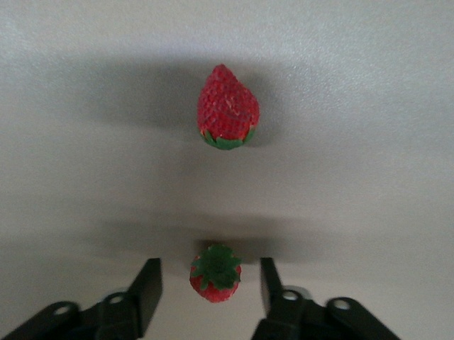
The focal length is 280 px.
Could a parallel gripper set to 6.5 cm close around the strawberry at (228, 106)?
Answer: Yep
